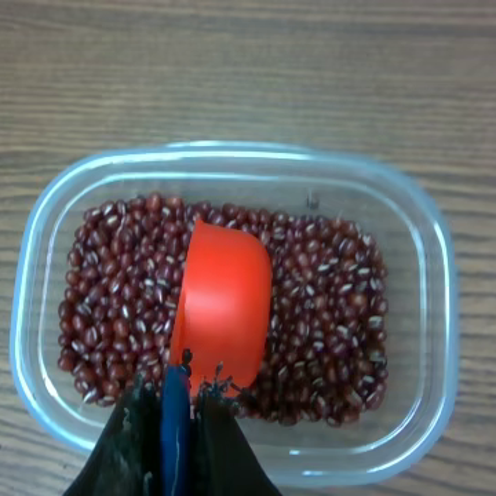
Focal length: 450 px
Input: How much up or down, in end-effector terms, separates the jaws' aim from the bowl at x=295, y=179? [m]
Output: up 0.024
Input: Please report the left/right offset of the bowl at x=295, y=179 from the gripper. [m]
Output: right 0.041
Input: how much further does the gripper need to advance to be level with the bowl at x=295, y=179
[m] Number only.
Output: 0.093
